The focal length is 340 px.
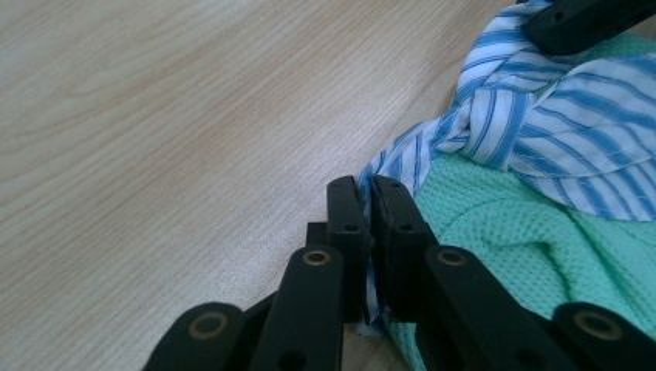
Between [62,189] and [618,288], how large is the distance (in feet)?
0.58

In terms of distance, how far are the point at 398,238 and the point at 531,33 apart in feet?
0.32

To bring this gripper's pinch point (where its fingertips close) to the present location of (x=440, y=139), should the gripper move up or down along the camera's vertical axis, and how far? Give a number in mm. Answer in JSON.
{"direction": "up", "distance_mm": 21}

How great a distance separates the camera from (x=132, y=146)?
0.394 feet

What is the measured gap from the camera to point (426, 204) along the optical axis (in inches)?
3.77

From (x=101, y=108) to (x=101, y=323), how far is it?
75 millimetres

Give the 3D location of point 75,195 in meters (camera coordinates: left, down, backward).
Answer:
(0.087, 0.003, -0.114)

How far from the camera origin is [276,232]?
0.12 metres

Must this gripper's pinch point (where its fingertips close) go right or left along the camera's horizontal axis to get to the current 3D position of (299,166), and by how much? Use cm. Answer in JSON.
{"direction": "left", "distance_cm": 2.0}

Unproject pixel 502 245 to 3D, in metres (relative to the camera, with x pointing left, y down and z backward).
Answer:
(-0.048, 0.016, -0.092)

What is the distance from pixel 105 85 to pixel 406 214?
0.398 feet

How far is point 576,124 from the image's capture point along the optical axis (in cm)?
10.4

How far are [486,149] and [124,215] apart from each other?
122 mm

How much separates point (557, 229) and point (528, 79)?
52mm

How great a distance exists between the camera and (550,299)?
3.57 inches

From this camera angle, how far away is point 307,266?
6.9 centimetres

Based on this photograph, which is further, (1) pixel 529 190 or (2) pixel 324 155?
(2) pixel 324 155

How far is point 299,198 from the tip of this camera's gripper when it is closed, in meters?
0.02

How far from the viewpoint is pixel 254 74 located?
0.431ft

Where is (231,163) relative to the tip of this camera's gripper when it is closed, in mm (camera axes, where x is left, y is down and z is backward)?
(44, -16, -7)

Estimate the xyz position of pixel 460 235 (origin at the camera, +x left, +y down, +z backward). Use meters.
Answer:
(-0.037, 0.014, -0.093)

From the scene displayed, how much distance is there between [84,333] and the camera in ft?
0.34

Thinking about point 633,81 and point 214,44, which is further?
point 214,44

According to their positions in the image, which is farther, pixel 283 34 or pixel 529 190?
pixel 283 34

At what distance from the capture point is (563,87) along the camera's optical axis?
9.3cm
